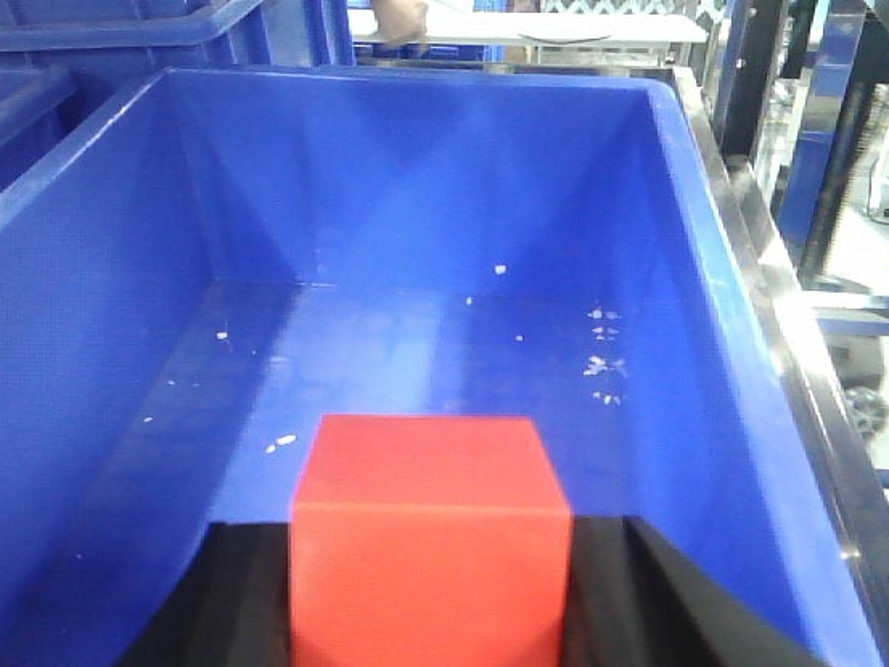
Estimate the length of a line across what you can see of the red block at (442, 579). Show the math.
Actual span: about 3.5 cm
Edge pixels: (289, 577), (565, 582)
Apparent span = sqrt((565 - 289)^2 + (582 - 577)^2) = 276 px
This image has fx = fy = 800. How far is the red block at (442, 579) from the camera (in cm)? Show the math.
Depth = focal length * actual span / apparent span = 800 * 3.5 / 276 = 10.1 cm
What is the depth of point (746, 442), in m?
0.270
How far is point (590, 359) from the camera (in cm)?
55.5
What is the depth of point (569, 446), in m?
0.492
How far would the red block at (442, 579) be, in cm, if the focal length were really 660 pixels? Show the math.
Depth = focal length * actual span / apparent span = 660 * 3.5 / 276 = 8.4 cm
